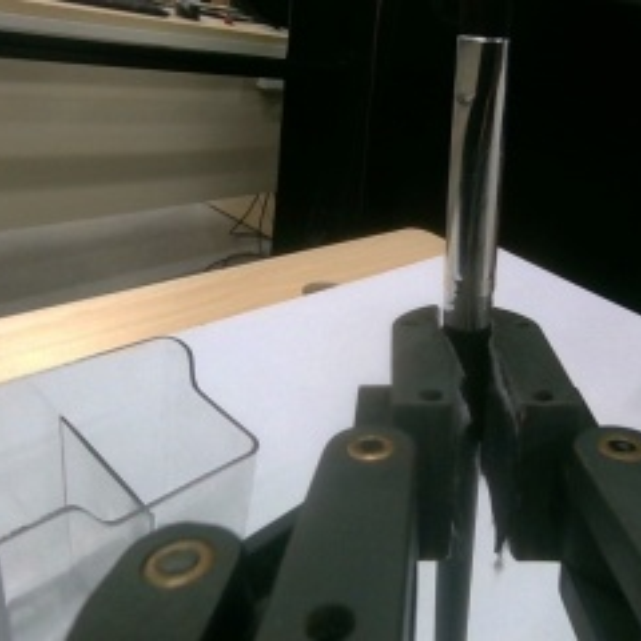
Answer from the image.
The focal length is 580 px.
wondering how long the shiny metallic barrel is
Use cm. Reply in plain English.

close to 4.3 cm

What is the distance between the camera and the shiny metallic barrel? Use cm. Reply in plain English.

It's about 8.6 cm away.

